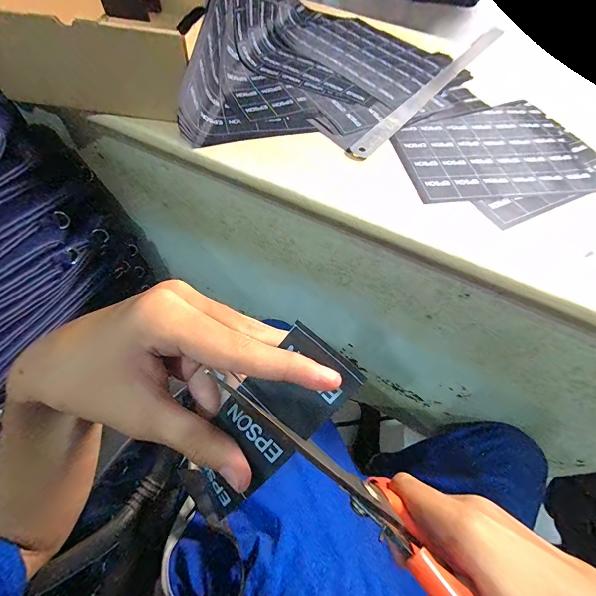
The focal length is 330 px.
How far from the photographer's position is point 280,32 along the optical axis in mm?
594

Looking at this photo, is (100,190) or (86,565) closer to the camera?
(86,565)

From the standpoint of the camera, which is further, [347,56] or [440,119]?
[347,56]

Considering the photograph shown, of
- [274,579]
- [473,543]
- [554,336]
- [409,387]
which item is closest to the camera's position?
[473,543]

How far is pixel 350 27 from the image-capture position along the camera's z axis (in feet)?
2.144

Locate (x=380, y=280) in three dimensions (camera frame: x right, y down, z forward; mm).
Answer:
(117, -25, 468)

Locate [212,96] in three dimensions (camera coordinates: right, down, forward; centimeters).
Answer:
(-11.6, -27.5, 44.9)

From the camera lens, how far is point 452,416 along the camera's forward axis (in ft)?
2.171

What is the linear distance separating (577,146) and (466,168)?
197mm

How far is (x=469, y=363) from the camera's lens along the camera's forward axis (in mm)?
523

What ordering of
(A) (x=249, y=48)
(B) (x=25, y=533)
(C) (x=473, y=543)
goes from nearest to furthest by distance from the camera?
(C) (x=473, y=543), (B) (x=25, y=533), (A) (x=249, y=48)

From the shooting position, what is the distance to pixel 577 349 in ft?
1.274

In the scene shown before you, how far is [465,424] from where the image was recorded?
2.116ft

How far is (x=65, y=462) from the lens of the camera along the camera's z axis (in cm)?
21.8

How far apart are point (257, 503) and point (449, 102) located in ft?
2.083

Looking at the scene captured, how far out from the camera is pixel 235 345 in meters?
0.136

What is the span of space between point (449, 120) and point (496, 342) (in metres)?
0.332

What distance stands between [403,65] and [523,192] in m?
0.328

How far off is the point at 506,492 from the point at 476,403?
14.2 centimetres

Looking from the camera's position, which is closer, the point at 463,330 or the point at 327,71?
the point at 463,330

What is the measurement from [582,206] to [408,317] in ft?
0.818

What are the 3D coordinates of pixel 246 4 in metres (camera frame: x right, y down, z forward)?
(-0.079, -0.453, 0.507)

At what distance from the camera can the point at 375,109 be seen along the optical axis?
0.486m
